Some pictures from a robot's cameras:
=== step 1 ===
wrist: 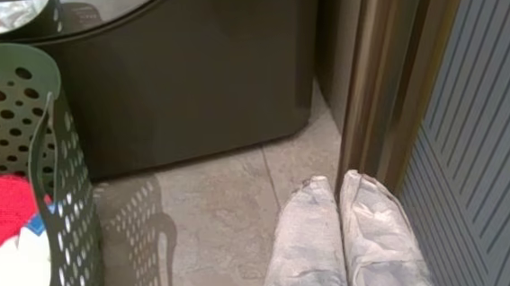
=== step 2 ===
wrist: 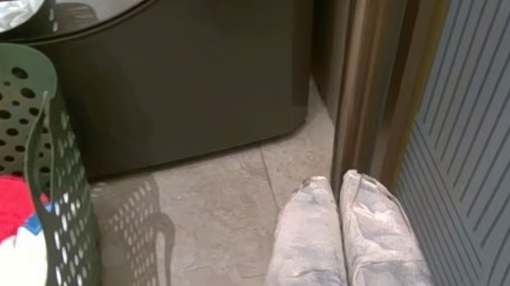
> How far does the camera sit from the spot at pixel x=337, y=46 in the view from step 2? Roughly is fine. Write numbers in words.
thirty-five inches
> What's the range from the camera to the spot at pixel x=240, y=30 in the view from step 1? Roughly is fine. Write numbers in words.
thirty inches
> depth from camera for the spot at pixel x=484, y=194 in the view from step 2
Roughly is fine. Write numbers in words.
thirteen inches
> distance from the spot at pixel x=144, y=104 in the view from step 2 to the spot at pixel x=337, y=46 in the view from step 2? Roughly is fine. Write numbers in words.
twelve inches
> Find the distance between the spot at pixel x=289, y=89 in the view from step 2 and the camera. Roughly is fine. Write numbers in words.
thirty-four inches
